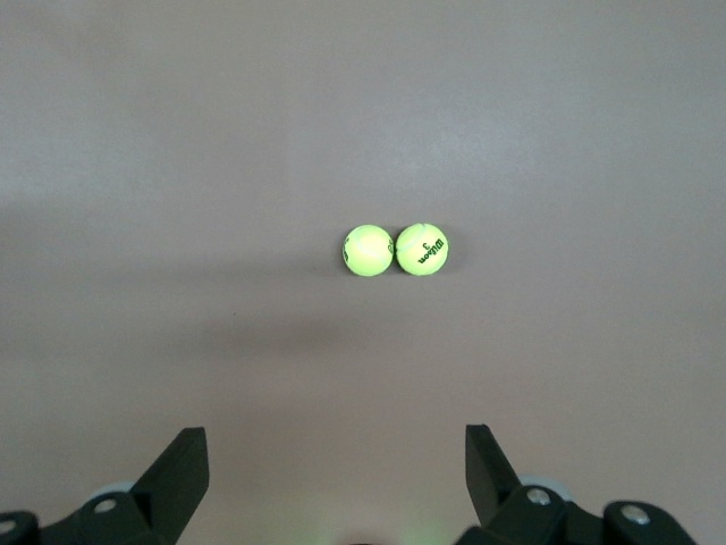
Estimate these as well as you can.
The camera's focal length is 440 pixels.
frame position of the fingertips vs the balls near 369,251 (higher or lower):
lower
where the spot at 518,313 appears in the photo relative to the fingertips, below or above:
above
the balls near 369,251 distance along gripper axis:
0.401 metres
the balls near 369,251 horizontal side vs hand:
right
